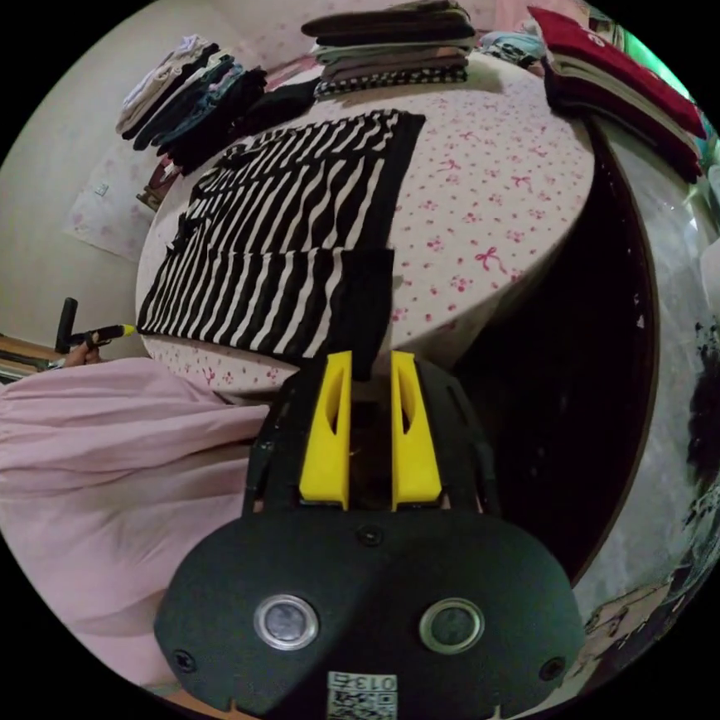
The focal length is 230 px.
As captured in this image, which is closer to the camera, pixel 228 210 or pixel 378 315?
pixel 378 315

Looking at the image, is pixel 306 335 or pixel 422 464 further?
pixel 306 335

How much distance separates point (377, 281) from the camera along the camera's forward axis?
0.655ft

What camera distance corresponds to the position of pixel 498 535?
4.1 cm

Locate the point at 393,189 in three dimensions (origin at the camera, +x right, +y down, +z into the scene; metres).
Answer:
(0.035, -0.186, 0.211)

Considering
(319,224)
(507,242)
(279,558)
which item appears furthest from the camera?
(319,224)

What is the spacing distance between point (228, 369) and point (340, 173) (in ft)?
0.920

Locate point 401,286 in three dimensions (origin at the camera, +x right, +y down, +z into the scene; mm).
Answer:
(37, -66, 198)

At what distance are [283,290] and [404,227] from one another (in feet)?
0.462

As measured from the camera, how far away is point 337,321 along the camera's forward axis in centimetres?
20.7

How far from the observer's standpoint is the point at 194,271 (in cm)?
32.1

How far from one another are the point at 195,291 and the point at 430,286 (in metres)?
0.350

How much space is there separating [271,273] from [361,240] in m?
0.111

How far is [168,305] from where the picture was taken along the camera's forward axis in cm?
34.2

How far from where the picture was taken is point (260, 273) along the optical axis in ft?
0.832

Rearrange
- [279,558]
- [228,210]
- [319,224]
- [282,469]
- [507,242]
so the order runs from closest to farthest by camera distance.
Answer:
[279,558], [282,469], [507,242], [319,224], [228,210]

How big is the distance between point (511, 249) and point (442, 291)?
3.12 inches

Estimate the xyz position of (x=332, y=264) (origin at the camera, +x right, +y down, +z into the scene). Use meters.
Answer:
(-0.028, -0.095, 0.220)

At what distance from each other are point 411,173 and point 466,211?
8.7cm

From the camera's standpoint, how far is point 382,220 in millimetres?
209

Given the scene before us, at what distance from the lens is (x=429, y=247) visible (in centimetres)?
19.3

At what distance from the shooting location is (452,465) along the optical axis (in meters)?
0.064

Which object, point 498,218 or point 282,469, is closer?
point 282,469
